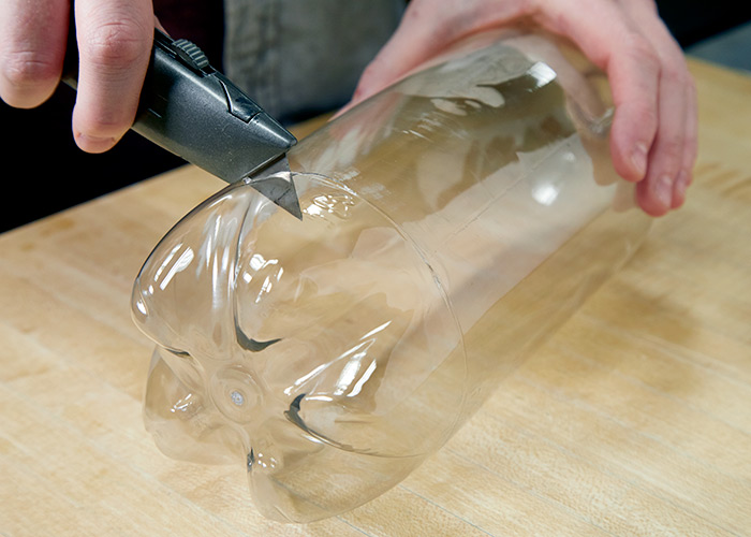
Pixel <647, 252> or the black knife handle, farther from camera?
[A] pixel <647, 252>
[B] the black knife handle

A

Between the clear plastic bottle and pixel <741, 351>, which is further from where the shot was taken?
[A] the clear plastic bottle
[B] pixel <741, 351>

B

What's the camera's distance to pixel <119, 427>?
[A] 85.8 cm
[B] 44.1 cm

B

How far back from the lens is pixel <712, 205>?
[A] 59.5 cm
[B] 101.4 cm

A

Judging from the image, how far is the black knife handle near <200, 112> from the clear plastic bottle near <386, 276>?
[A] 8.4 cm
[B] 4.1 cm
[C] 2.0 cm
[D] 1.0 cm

A

